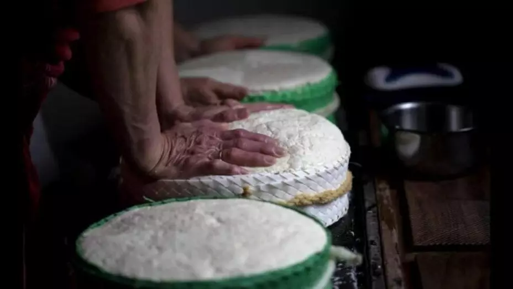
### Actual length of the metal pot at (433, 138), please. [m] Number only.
0.17

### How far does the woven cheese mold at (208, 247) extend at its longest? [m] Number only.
0.32

